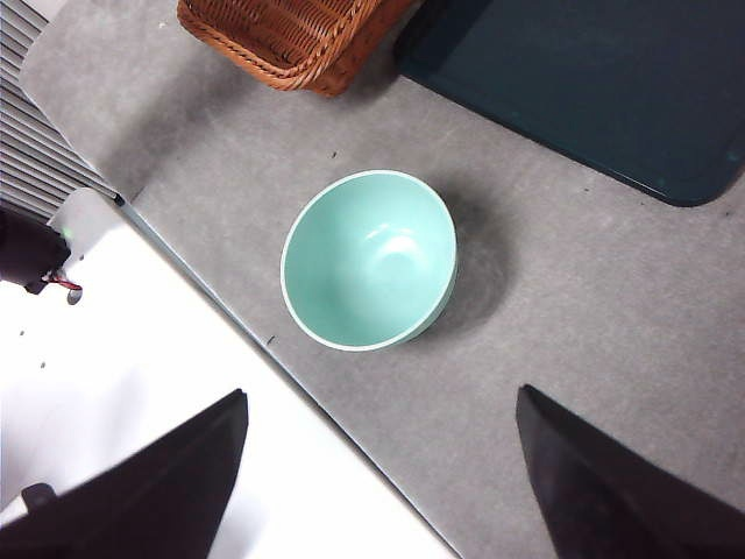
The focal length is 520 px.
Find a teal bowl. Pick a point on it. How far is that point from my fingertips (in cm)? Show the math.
Where the fingertips would meet: pixel (385, 404), depth ≈ 12.3 cm
Teal bowl: pixel (369, 260), depth ≈ 38.3 cm
Forward = object depth - fingertip depth = 38.3 - 12.3 = 26.0 cm
Right of the fingertips ≈ -1.0 cm
Down from the fingertips ≈ -4.3 cm
Distance = sqrt(forward^2 + right^2 + down^2) = sqrt(26.0^2 + (-1.0)^2 + (-4.3)^2) = 26.4 cm
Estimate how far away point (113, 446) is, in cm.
42.5
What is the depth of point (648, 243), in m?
0.32
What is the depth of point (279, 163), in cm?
45.0
